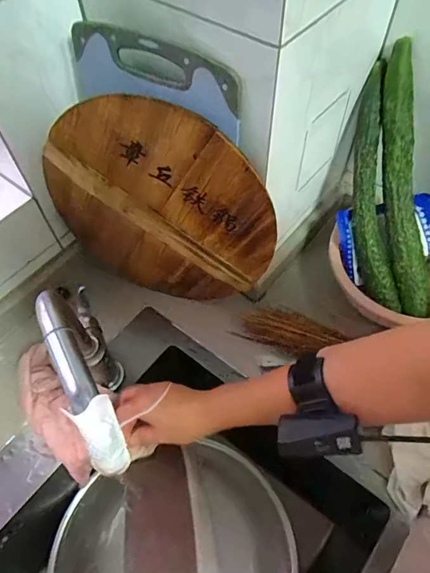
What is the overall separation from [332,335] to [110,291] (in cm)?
33.8

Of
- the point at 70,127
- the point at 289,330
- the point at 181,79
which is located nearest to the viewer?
the point at 181,79

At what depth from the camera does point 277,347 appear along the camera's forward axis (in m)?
0.58

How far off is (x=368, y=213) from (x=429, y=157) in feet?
0.58

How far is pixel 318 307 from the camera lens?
0.64 m

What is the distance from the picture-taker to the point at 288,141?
1.631 ft

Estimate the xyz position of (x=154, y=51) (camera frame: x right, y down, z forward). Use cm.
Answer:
(-6.0, -23.2, 41.0)

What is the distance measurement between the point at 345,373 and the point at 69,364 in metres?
0.23

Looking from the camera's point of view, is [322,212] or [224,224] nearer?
[224,224]

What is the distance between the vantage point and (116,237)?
0.58m

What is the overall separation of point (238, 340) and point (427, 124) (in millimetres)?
398

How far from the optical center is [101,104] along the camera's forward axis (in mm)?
432

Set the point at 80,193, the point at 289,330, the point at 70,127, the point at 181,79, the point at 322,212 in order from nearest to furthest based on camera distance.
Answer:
the point at 181,79
the point at 70,127
the point at 80,193
the point at 289,330
the point at 322,212

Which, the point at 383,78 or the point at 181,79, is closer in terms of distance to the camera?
the point at 181,79

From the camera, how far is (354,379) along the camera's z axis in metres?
0.36

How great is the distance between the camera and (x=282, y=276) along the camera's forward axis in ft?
2.14

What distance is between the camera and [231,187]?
0.46 meters

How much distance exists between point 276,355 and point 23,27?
487mm

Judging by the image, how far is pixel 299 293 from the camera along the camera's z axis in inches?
25.44

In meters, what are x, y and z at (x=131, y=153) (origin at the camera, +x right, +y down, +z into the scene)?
(-0.094, -0.150, 0.468)

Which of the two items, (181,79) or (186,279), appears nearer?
(181,79)

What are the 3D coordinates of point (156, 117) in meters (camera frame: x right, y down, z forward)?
(-0.060, -0.172, 0.422)

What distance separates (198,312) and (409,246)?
0.31 meters
